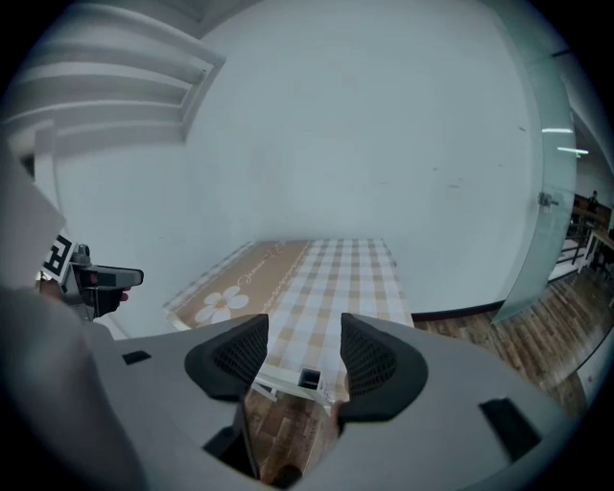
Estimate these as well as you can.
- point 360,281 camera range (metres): 0.411
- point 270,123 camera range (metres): 0.612
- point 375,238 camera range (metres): 0.653
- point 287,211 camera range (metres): 0.795
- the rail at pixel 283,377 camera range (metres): 0.220
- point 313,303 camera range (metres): 0.365
